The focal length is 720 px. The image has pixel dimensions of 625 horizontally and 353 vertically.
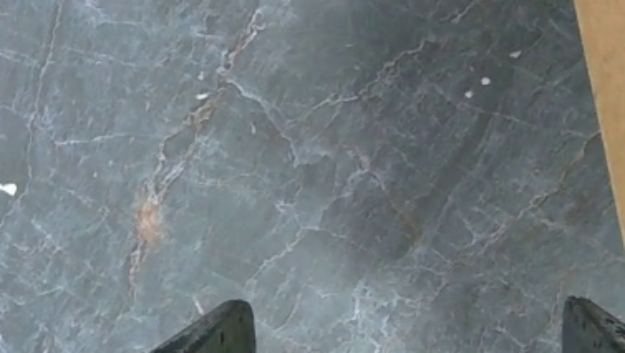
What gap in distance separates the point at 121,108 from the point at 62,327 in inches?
3.54

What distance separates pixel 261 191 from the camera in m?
0.270

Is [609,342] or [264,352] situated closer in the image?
[609,342]

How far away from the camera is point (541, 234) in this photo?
0.814 feet

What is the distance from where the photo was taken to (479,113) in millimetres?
249

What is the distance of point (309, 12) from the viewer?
10.20 inches

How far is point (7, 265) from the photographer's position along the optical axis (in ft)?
0.970

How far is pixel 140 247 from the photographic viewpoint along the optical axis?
0.926 ft

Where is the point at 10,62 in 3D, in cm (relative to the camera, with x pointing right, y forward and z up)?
(-11.0, 28.6, 4.2)

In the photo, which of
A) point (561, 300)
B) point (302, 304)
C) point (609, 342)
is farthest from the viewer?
point (302, 304)

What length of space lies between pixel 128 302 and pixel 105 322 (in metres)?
0.013

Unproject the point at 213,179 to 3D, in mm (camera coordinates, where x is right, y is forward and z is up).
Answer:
(-36, 273, -2)

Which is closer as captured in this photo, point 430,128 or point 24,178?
point 430,128

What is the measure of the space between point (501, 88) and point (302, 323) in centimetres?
11.4

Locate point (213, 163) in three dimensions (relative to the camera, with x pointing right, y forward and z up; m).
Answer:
(-0.036, 0.273, 0.004)

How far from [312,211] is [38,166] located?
0.106 meters

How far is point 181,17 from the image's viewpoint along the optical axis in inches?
10.61

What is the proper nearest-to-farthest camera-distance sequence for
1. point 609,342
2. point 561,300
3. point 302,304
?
point 609,342
point 561,300
point 302,304

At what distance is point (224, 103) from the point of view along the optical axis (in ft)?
0.883

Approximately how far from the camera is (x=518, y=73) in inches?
9.63

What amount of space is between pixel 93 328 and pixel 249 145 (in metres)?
0.097

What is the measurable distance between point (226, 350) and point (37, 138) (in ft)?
0.618
